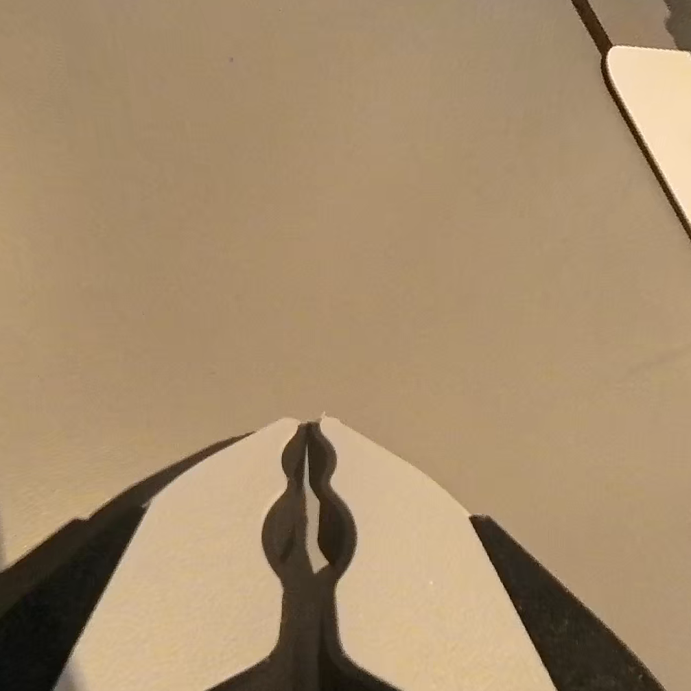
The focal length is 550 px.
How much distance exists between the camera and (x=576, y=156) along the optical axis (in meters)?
0.315

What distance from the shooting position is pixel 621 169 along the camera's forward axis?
0.333 meters

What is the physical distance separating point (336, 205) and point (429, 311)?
51mm

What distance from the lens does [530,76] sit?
12.77 inches

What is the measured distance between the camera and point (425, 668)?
0.062m

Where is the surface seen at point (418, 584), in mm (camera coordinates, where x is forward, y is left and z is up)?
(74, -10, -35)

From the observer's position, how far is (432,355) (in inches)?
8.06

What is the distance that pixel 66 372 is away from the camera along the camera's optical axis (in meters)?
0.138

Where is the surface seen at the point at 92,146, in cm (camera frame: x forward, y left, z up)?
(17.3, 7.5, 5.6)

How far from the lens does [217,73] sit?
0.698ft

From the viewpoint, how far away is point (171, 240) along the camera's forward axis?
0.565 ft

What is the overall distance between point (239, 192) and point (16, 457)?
0.364 ft
